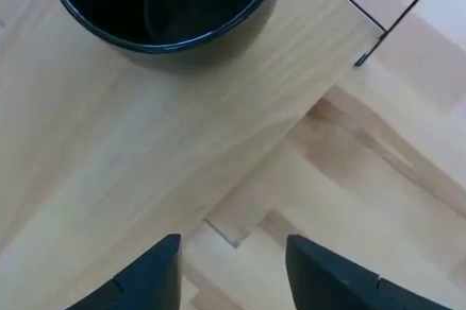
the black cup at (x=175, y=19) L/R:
left
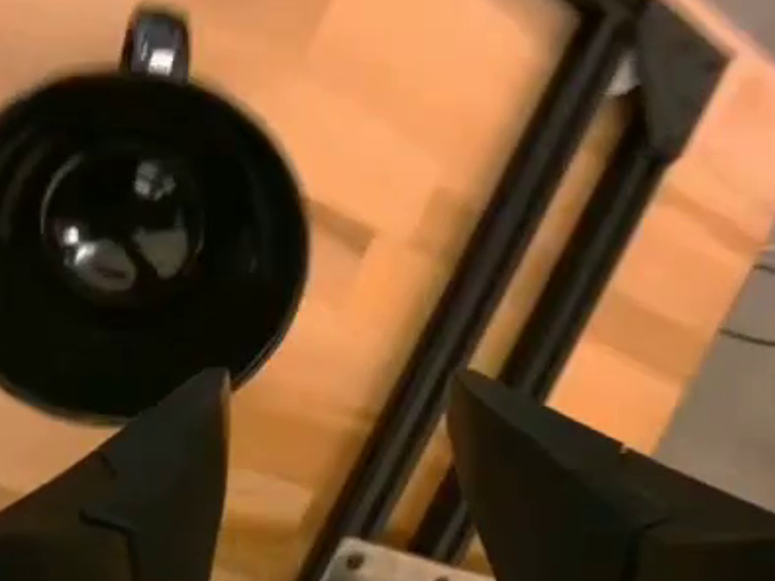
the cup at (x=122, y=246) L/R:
left
